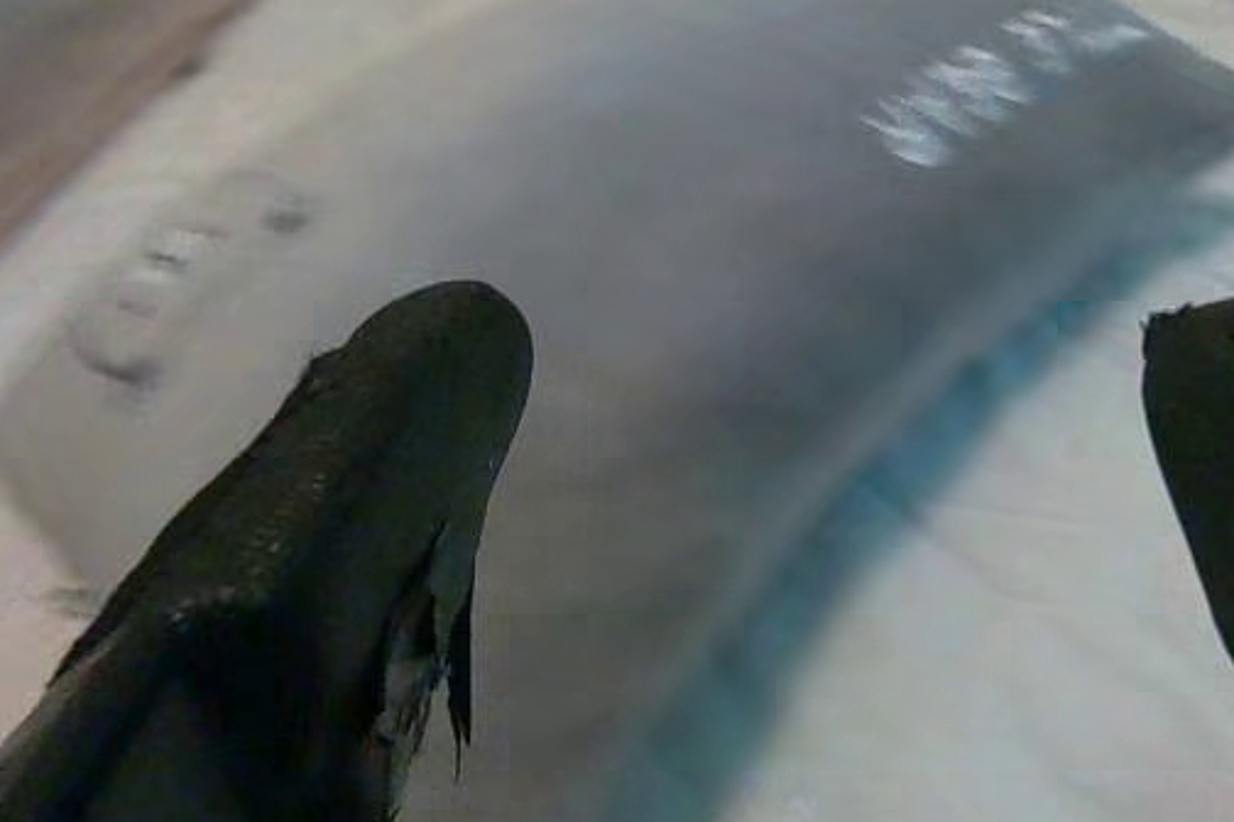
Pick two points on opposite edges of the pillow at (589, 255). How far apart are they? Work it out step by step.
Actual span ≈ 18.8 cm
Endpoints: (391, 69), (836, 486)
Span in pixels = √((836 − 391)² + (486 − 69)²) = 610 px
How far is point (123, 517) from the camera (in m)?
0.247
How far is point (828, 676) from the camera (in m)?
0.296
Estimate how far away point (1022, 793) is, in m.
0.270
